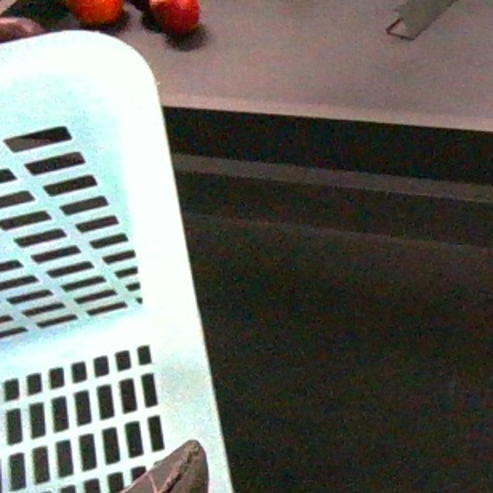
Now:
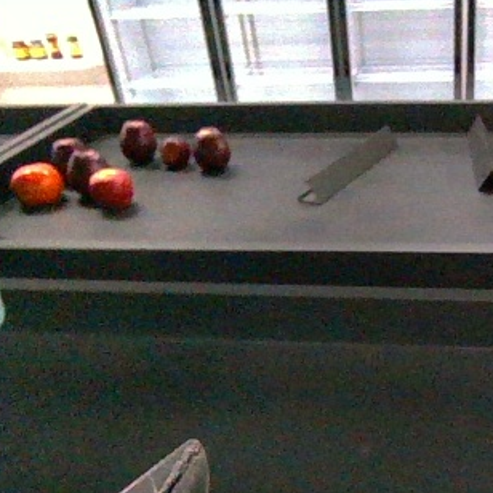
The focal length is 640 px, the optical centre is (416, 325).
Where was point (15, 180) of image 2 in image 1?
out of view
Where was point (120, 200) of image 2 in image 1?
[186, 25]
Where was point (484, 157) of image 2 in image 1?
out of view
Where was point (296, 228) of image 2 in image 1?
[384, 74]
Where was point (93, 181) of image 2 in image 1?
out of view
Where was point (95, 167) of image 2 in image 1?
out of view
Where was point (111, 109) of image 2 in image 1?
out of view
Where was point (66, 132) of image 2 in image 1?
out of view
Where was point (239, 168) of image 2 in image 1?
out of view
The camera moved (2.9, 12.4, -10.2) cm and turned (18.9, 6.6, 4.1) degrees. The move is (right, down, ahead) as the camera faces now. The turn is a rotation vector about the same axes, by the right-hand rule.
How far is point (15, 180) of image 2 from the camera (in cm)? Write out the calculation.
In image 1: out of view, so can't triangulate
Estimated depth ≈ 117.3 cm
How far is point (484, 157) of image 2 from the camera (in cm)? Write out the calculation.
In image 1: out of view, so can't triangulate
Estimated depth ≈ 125.1 cm
